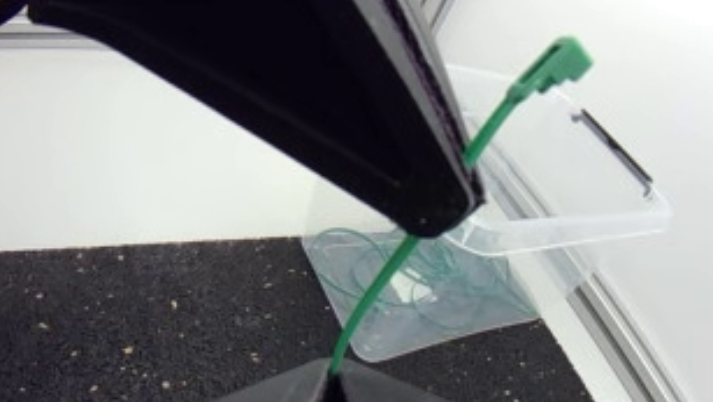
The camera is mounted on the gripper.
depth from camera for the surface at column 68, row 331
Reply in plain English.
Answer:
The camera is 0.316 metres from the surface at column 68, row 331.
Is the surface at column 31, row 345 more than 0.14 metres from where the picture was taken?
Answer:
Yep
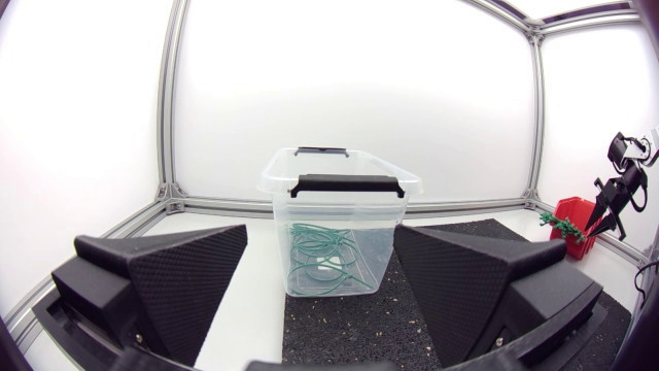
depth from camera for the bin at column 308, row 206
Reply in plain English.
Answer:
The camera is 0.249 metres from the bin at column 308, row 206.
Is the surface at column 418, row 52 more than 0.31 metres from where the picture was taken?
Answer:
Yep
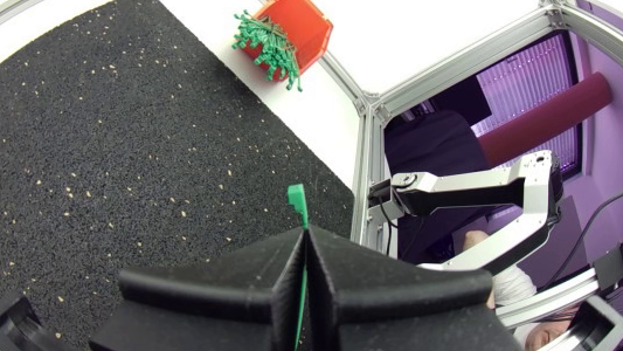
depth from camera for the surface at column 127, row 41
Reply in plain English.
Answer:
The camera is 0.266 metres from the surface at column 127, row 41.
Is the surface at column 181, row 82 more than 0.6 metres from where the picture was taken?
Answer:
Nope
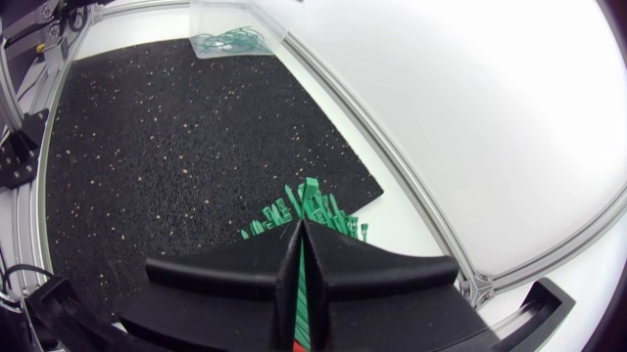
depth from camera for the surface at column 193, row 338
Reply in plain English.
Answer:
The camera is 0.025 metres from the surface at column 193, row 338.
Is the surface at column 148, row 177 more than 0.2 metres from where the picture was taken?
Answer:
Yep
